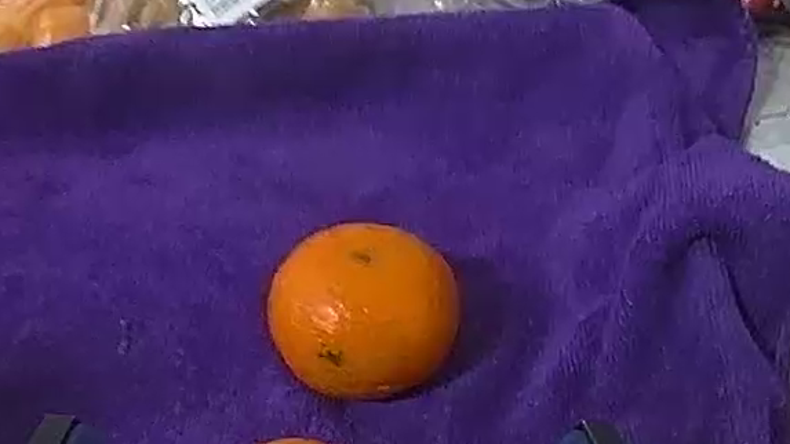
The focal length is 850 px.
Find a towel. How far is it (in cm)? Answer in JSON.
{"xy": [104, 171], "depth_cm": 27.6}
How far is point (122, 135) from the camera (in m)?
0.280
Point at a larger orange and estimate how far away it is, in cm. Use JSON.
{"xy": [366, 327], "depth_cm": 17.5}
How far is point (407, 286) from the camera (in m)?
0.178
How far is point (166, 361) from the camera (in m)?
0.208
